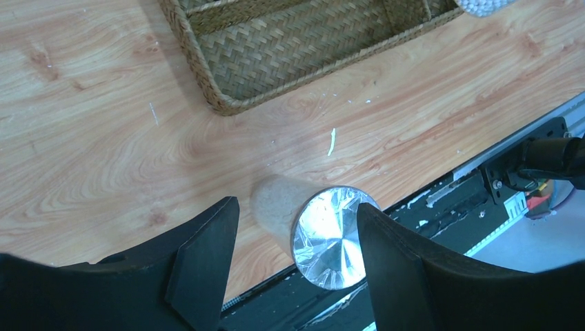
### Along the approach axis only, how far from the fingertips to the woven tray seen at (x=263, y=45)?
22.8cm.

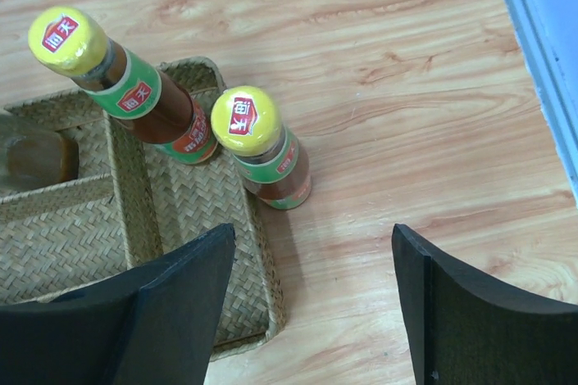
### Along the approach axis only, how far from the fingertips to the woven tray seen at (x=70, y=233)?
10.4cm.

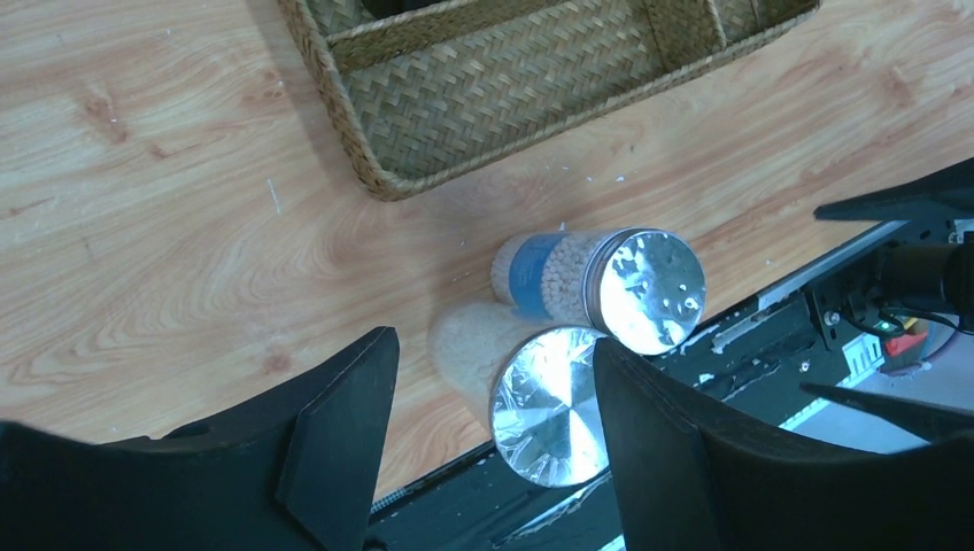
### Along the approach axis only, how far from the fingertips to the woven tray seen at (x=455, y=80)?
23.5cm.

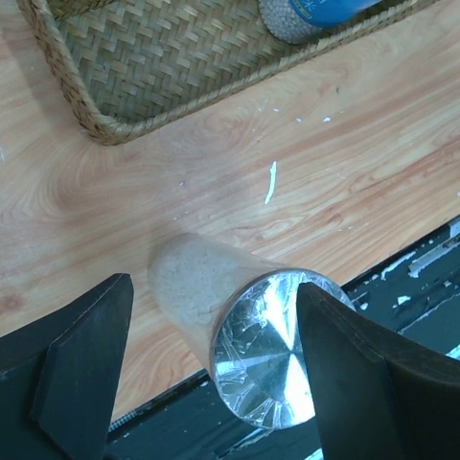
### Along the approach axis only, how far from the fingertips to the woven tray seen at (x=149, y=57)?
19.4cm.

